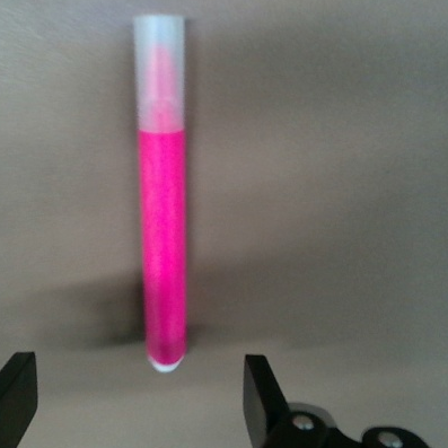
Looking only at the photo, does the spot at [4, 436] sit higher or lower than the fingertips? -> In the photo, the spot at [4, 436] appears lower than the fingertips.
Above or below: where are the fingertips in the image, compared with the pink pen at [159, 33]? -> In the image, the fingertips are below the pink pen at [159, 33].
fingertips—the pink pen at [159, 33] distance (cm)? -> My estimate: 11.9 cm.
